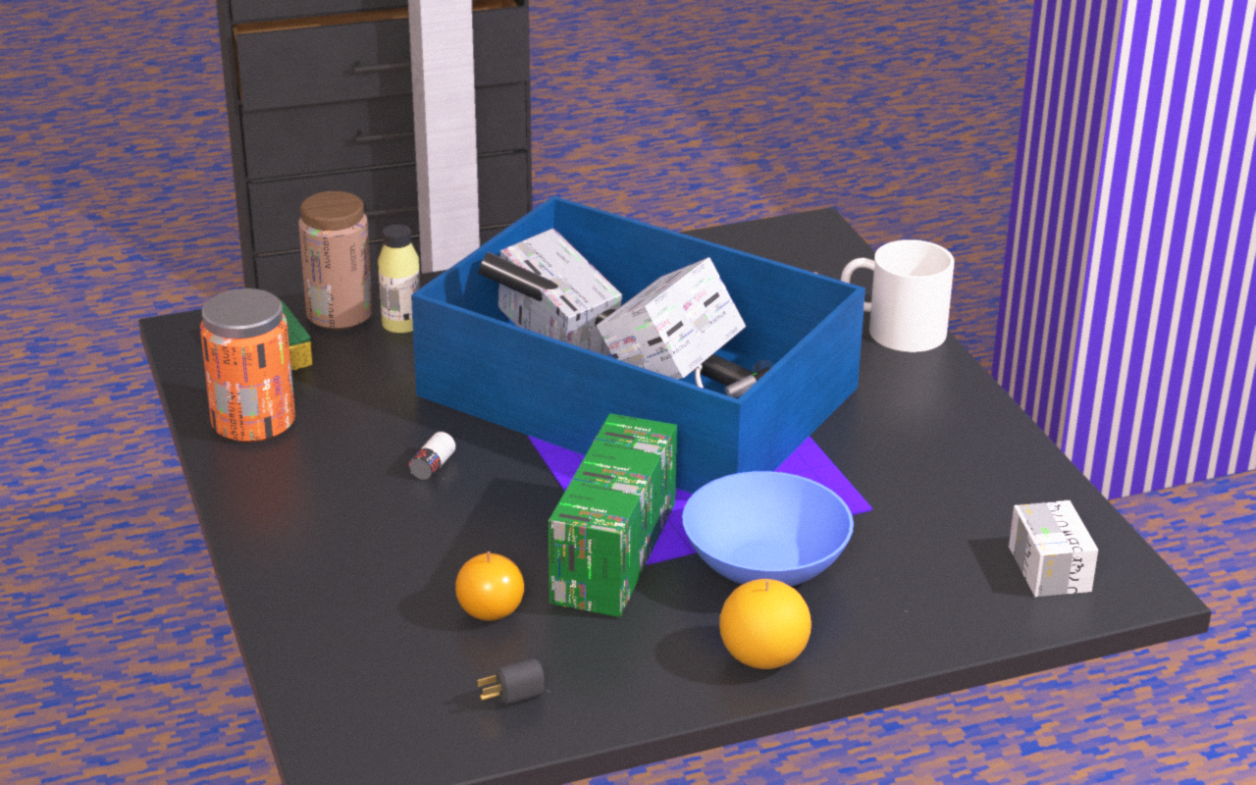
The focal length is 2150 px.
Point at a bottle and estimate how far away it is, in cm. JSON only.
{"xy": [397, 278], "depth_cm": 231.0}
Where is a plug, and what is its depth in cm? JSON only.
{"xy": [514, 682], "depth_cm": 180.8}
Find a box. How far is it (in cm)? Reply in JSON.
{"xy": [564, 303], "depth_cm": 216.6}
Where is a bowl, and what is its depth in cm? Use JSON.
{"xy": [767, 527], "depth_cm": 202.8}
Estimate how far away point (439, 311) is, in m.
2.160
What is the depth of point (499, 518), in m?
2.055
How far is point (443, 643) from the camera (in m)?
1.895
